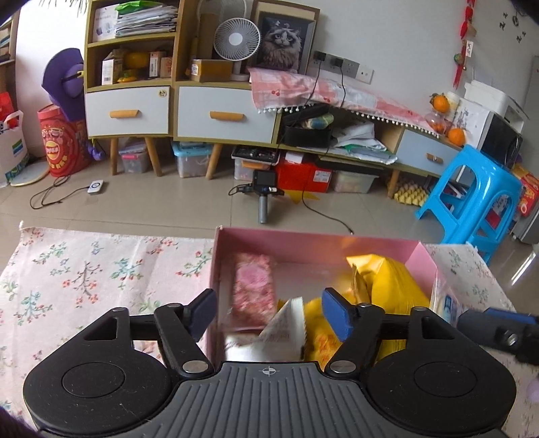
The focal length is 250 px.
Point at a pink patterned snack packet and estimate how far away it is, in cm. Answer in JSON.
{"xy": [253, 292], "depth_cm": 20.4}
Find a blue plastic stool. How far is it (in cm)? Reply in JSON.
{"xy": [465, 224], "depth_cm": 78.6}
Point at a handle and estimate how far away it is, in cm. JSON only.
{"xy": [216, 114], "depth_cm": 79.6}
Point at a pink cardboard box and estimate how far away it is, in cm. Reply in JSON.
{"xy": [311, 263], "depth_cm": 27.5}
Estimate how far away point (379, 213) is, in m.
1.03
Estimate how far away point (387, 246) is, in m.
0.28
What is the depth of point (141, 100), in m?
0.72
